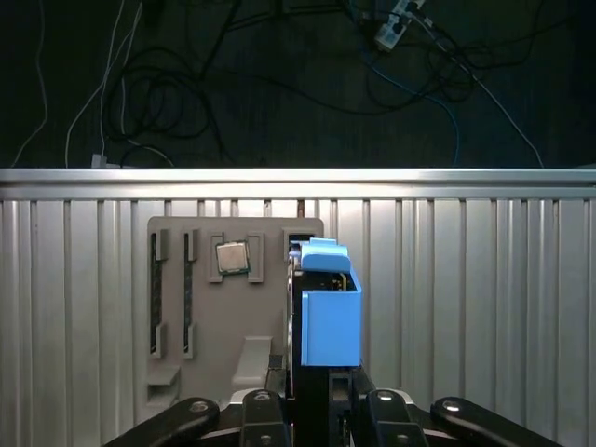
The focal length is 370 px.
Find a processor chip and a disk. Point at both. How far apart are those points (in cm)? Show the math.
Processor chip: pixel (233, 258), depth ≈ 42.3 cm
Disk: pixel (326, 298), depth ≈ 11.5 cm
Difference in the image plane ≈ 8.4 cm
Depth difference = 42.3 − 11.5 = 30.8 cm
Distance = √(difference in the image plane² + depth difference²) = √(8.4² + 30.8²) = 31.9 cm
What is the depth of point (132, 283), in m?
0.441
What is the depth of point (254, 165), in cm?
129.4
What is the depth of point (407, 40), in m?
1.296
